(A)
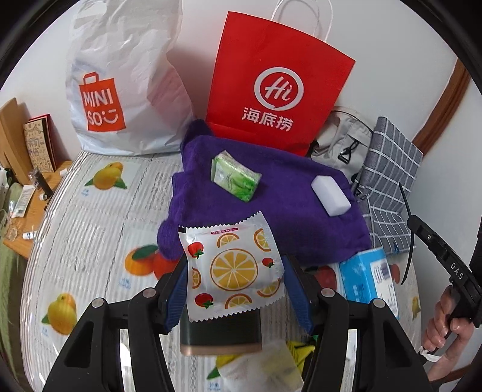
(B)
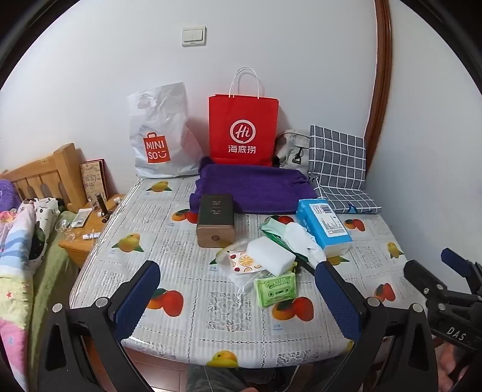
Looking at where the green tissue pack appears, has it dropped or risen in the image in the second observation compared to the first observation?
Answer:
Dropped
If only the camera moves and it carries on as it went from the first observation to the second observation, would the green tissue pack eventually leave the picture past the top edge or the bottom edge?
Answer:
The bottom edge
